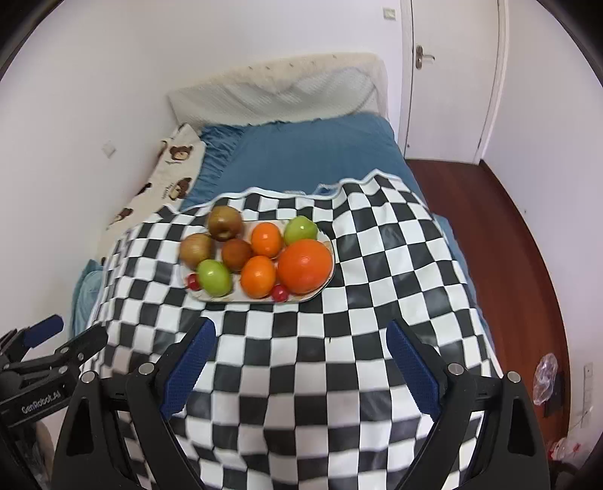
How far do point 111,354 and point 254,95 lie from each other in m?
1.598

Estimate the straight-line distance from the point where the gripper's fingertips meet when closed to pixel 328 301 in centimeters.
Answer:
23.3

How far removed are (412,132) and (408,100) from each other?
0.296 m

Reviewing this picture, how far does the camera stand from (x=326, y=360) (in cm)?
27.5

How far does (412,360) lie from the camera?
84 millimetres

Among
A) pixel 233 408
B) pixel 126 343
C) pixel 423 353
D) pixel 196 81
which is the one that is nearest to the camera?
pixel 423 353

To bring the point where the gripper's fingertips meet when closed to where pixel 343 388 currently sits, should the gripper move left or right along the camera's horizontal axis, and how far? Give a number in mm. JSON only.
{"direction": "right", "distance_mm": 50}

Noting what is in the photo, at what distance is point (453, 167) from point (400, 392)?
2.049 metres

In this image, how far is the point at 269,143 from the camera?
1.248 metres

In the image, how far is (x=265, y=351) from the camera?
302mm

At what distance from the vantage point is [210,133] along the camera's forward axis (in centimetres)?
138.9

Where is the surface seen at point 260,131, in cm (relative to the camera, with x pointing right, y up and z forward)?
(-25.6, 80.1, 135.0)

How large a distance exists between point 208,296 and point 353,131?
1.236 meters

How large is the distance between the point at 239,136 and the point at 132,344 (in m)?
1.409

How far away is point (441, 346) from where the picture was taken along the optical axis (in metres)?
0.254

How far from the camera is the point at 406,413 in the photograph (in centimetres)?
21.3

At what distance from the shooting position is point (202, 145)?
129.0 centimetres

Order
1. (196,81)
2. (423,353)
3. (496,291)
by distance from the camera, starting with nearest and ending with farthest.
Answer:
(423,353), (496,291), (196,81)

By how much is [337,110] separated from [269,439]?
1671 millimetres

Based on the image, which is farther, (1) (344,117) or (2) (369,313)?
(1) (344,117)

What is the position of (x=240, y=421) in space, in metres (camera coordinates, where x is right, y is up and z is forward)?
(-0.076, -0.209, 0.230)

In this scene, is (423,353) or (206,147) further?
(206,147)

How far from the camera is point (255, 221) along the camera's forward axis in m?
0.419

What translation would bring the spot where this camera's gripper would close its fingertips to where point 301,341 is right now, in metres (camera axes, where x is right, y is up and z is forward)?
(0.000, -0.082, 0.175)

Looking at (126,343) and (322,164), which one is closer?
(126,343)

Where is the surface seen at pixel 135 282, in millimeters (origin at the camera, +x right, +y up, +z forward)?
(-298, -49, 342)

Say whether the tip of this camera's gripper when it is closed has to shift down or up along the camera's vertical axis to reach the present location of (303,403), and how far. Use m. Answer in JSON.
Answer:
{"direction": "down", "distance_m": 0.139}
